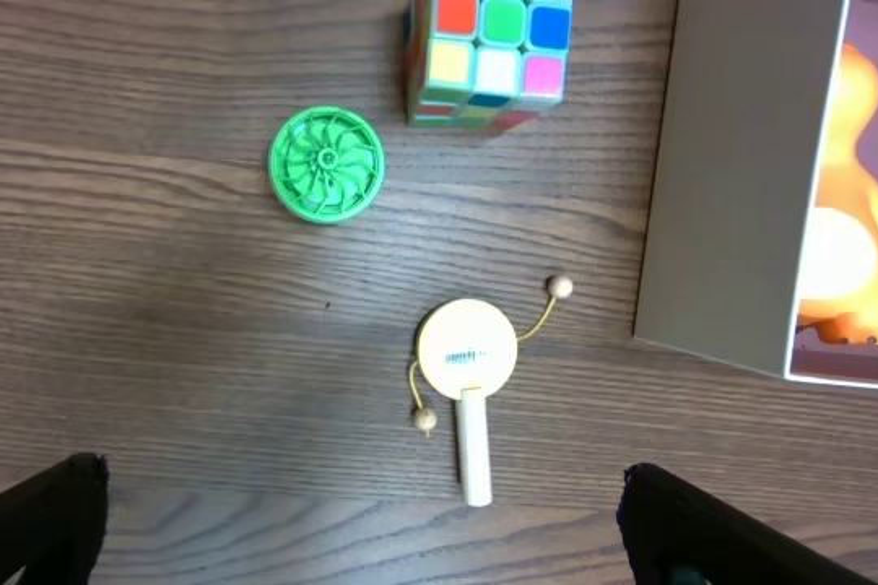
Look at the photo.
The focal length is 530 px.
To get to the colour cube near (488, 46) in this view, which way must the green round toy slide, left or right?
Right
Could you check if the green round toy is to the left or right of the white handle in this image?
Left
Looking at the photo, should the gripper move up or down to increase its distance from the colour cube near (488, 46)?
Down
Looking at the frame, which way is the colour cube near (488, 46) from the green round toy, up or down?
Up
